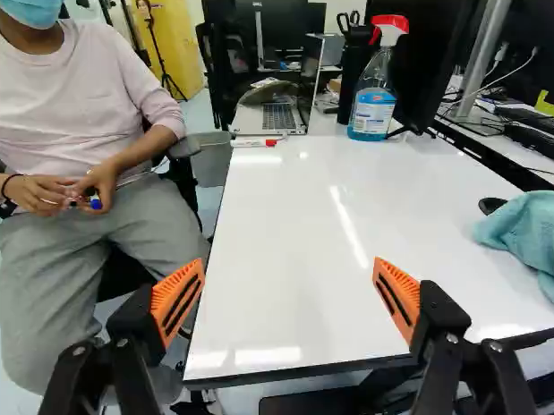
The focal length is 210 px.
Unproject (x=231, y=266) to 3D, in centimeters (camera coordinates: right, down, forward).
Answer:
(-5.7, 7.6, 27.2)

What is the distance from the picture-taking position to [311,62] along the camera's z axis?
59.9 cm

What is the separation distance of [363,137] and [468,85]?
42.2cm

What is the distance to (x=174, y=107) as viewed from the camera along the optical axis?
715 millimetres

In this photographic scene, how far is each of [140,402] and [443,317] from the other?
13.8cm

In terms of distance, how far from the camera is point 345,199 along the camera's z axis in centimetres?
38.4

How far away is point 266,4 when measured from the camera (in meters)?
1.55

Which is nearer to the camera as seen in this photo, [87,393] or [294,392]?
[87,393]

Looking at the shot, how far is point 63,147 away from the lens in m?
0.55

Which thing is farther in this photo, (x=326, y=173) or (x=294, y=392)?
(x=294, y=392)

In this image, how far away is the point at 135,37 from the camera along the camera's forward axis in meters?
2.71

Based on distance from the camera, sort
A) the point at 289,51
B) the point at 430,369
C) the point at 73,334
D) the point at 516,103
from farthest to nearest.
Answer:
the point at 289,51 → the point at 516,103 → the point at 73,334 → the point at 430,369

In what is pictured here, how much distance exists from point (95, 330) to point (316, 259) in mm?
568

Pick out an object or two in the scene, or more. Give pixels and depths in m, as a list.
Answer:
- red marker (254, 142): 0.573 m
- white table (298, 237): 0.310 m
- green towel (530, 234): 0.261 m
- spray bottle (374, 80): 0.520 m
- laptop (272, 105): 0.825 m

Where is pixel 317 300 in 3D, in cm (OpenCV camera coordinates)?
(4.5, 10.3, 23.0)

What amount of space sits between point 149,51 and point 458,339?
443.6cm

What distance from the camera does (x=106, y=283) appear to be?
0.60m

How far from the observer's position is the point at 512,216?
0.28m
